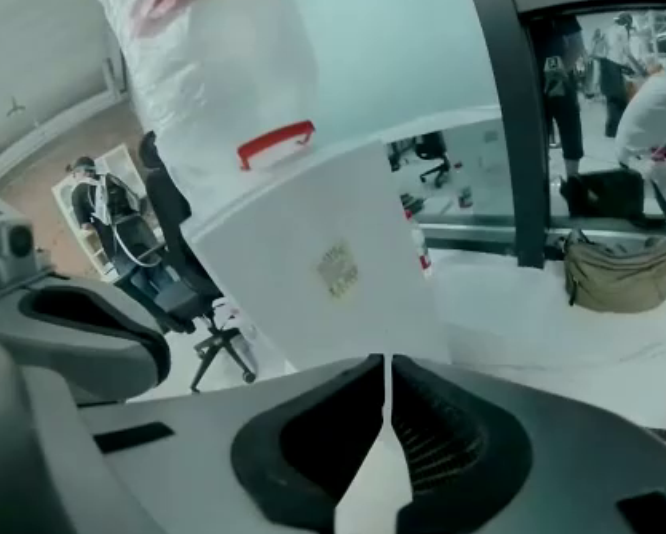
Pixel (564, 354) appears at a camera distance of 0.344 m.
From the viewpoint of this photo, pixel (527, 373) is 0.454 m away.
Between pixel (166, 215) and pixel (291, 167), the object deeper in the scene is pixel (166, 215).
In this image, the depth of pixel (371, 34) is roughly 0.508 m.
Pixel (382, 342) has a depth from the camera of 0.398 m.
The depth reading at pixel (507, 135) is 0.387 m.
